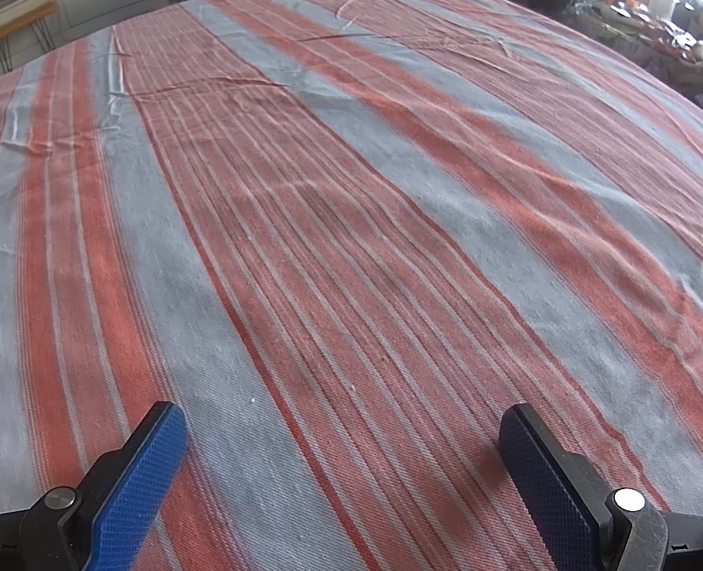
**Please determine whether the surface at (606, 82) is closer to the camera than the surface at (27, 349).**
no

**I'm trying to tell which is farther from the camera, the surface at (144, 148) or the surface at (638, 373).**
the surface at (144, 148)

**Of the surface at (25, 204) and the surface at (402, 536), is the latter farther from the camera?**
no

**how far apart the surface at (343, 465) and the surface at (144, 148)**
~18.5 cm

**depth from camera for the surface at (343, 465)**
~11.0 cm

